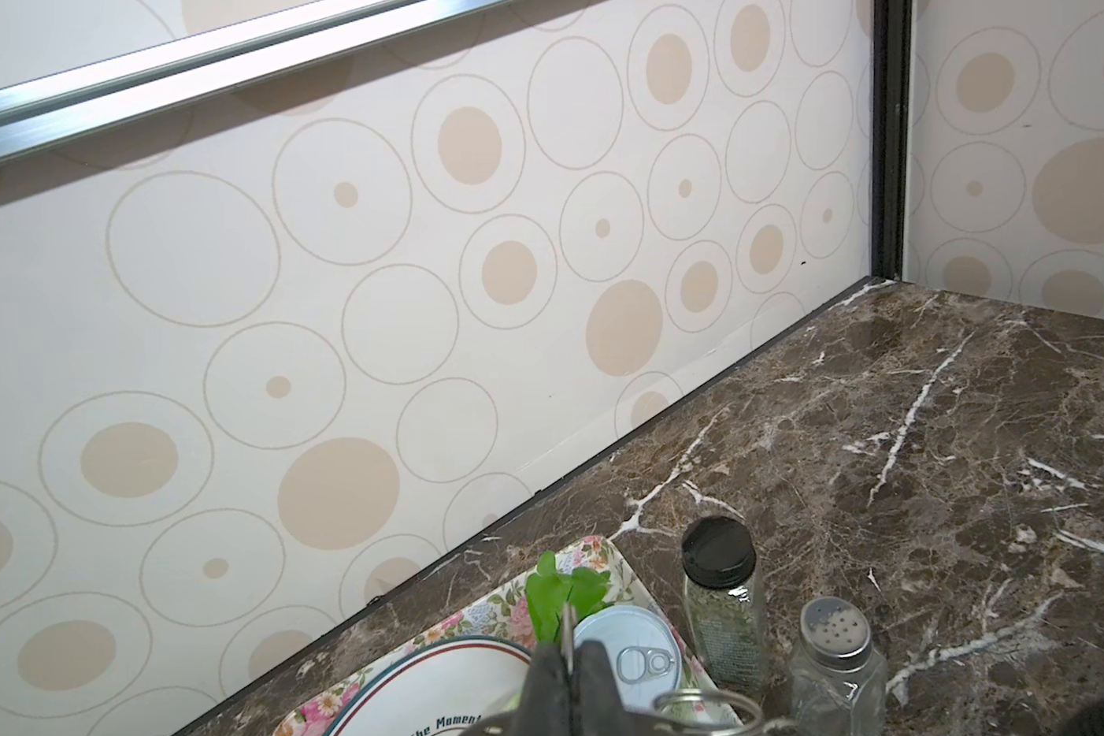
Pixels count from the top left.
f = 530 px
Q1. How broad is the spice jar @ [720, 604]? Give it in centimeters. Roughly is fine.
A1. approx. 4 cm

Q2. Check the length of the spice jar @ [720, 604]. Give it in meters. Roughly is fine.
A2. approx. 0.11 m

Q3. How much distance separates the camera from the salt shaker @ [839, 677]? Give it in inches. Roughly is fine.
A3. approx. 10 in

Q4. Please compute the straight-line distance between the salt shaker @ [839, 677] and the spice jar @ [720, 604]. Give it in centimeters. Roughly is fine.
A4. approx. 7 cm

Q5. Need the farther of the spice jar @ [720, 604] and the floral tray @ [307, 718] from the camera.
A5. the floral tray

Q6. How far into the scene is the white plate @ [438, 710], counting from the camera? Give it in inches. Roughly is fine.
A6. approx. 15 in

